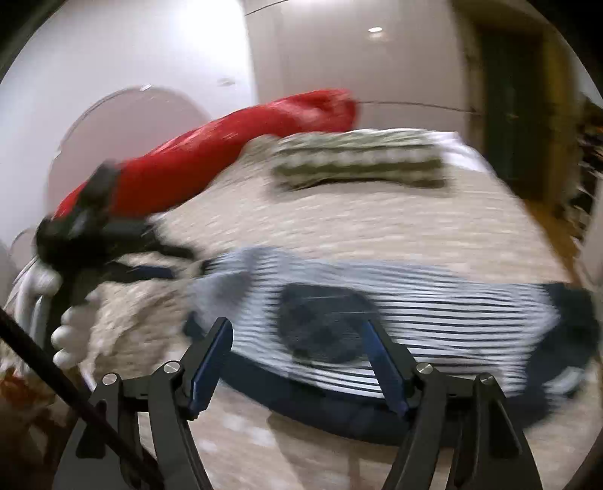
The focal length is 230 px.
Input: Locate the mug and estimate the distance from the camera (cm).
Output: No mug in view.
Input: Give the pixel coordinates of the red cushion.
Output: 225,151
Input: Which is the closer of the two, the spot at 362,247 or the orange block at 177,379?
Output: Not in frame.
